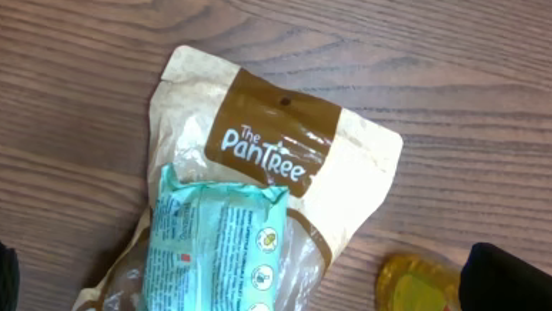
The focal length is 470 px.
If I exchange the positions of the yellow bottle at x=418, y=304 and the teal packet at x=206, y=308, which way does the yellow bottle at x=418, y=304 travel in this photo, left or right?
Answer: left
If this photo were flipped vertically, which side of the teal packet at x=206, y=308 would the yellow bottle at x=418, y=304 appear on, left or right?
Answer: right
